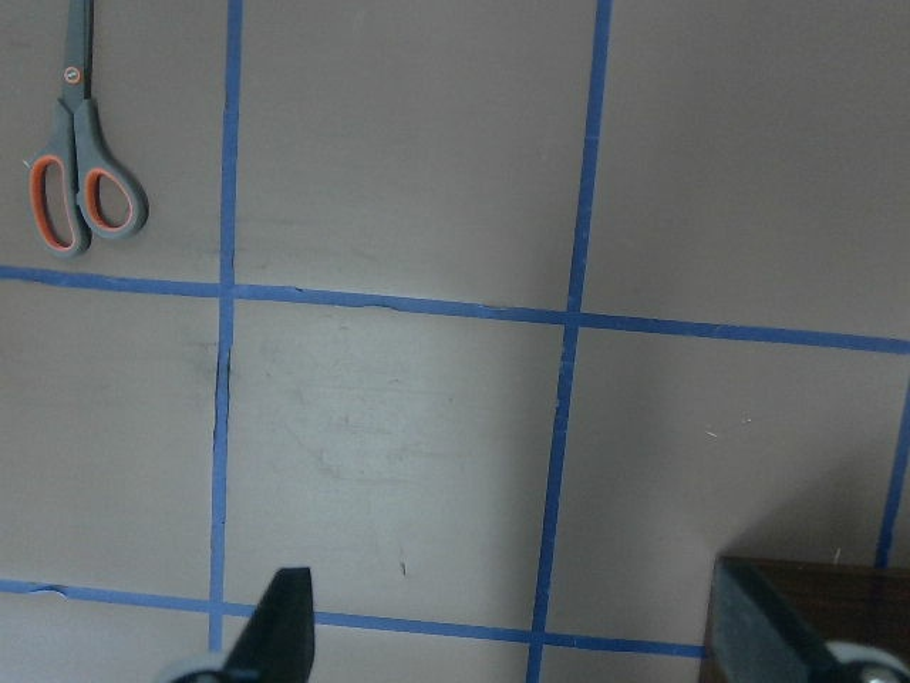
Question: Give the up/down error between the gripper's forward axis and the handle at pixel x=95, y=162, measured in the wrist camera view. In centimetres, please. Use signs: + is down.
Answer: -14.9

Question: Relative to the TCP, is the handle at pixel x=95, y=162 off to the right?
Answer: No

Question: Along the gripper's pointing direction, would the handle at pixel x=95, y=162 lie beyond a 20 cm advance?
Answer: Yes

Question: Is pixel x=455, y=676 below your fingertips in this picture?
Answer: Yes

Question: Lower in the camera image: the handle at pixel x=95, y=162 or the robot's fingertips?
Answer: The robot's fingertips

